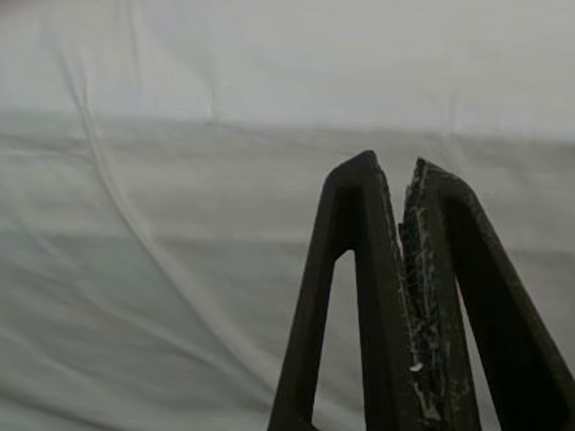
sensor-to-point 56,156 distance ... 41.7 cm
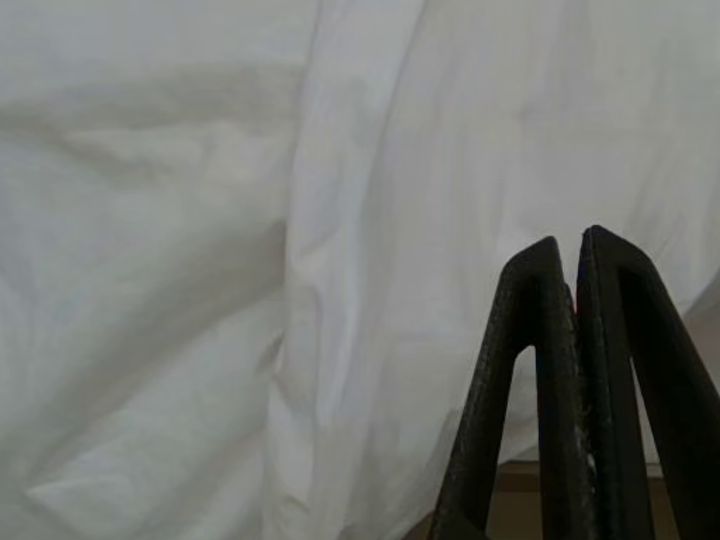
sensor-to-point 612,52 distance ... 39.7 cm
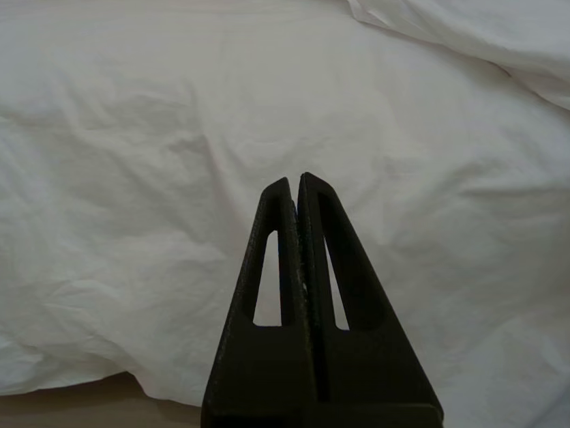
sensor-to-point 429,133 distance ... 41.1 cm
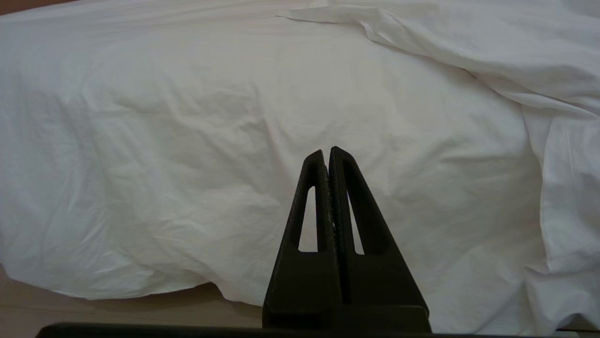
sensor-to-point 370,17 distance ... 45.5 cm
